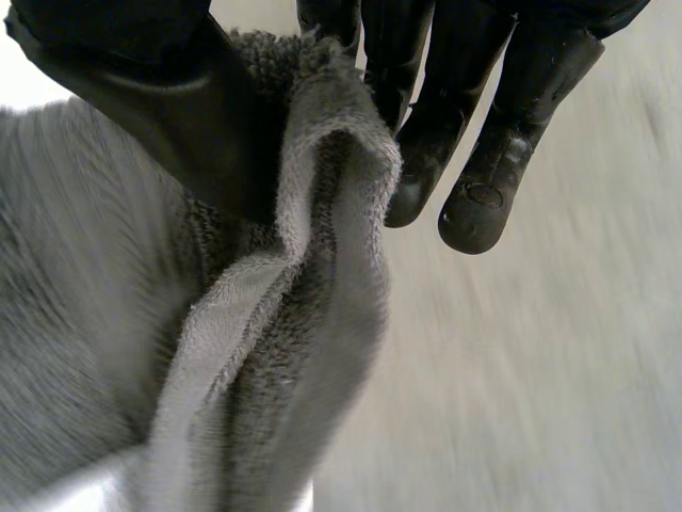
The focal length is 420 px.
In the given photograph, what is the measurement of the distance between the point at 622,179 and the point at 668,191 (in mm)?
53

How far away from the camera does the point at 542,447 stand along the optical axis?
566 millimetres

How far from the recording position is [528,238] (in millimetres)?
540

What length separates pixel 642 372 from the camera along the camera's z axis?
53.2 centimetres

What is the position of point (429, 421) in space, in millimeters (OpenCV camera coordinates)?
(131, 239, 591)

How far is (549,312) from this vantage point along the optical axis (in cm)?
54.5

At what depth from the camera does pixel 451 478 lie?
59.5cm

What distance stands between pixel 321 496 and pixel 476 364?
0.31 meters

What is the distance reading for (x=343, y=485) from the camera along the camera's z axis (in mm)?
626

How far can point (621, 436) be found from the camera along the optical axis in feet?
1.79

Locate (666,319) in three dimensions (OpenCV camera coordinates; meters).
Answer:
(0.413, 0.084, 0.522)

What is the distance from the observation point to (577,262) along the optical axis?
1.745ft

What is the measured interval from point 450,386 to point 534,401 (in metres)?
0.11

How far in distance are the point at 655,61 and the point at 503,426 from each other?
0.49 m

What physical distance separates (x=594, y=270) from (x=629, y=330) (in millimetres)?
89

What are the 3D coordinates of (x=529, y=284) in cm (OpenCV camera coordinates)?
(25.0, 4.1, 54.6)

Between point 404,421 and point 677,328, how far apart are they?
36.9cm

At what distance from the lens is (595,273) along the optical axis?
1.737 ft
